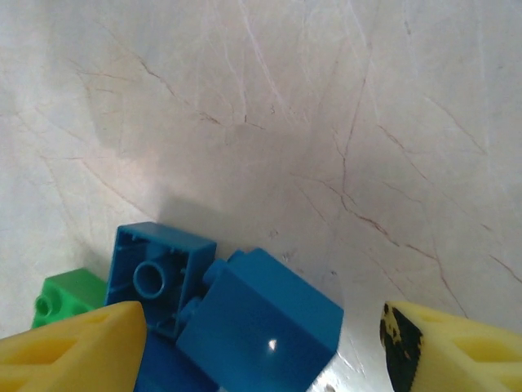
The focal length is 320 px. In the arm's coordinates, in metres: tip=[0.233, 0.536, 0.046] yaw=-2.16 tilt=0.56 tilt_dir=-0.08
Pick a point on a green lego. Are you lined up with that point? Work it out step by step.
Green lego: at (73, 293)
Going straight down, the gripper lands at: (263, 316)
Gap right in the picture ~ -0.084 m
Gap up in the picture ~ -0.002 m
Picture right, in the arm's axes = (cos(yaw), sin(yaw)) = (cos(-2.16), sin(-2.16)) = (-0.556, -0.831)
Picture up, in the arm's axes = (-sin(yaw), cos(yaw)) = (0.831, -0.556)
Move = gap right * picture right + gap up * picture up = -0.084 * (-0.556, -0.831) + (-0.002) * (0.831, -0.556) = (0.045, 0.071) m
Target = tip + move = (0.233, 0.536) + (0.045, 0.071) = (0.278, 0.607) m
Length of the move = sqrt(0.045**2 + 0.071**2) = 0.084 m
Lined up (within 0.02 m)? 0.084 >= 0.02, so no
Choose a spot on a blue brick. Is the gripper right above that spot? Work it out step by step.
Blue brick: at (160, 261)
Going straight down, the gripper lands at: (263, 316)
Gap right in the picture ~ -0.040 m
Gap up in the picture ~ 0.013 m
Picture right, in the arm's axes = (cos(yaw), sin(yaw)) = (cos(-2.16), sin(-2.16)) = (-0.556, -0.831)
Picture up, in the arm's axes = (-sin(yaw), cos(yaw)) = (0.831, -0.556)
Move = gap right * picture right + gap up * picture up = -0.040 * (-0.556, -0.831) + 0.013 * (0.831, -0.556) = (0.033, 0.026) m
Target = tip + move = (0.233, 0.536) + (0.033, 0.026) = (0.266, 0.562) m
Length of the move = sqrt(0.033**2 + 0.026**2) = 0.042 m
Lined up (within 0.02 m)? 0.042 >= 0.02, so no
